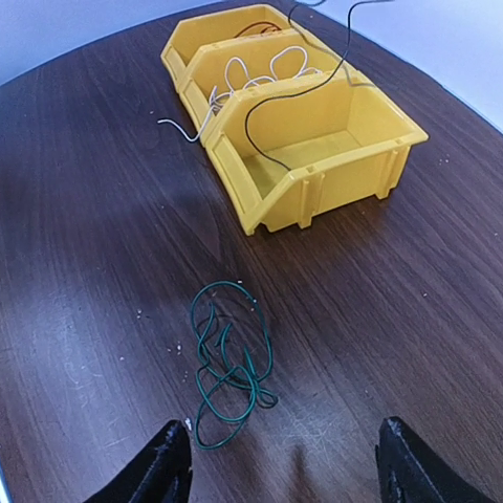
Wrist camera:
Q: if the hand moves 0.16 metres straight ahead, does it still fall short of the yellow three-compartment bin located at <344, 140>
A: yes
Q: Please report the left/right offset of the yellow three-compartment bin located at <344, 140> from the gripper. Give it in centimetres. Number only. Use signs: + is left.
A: -7.3
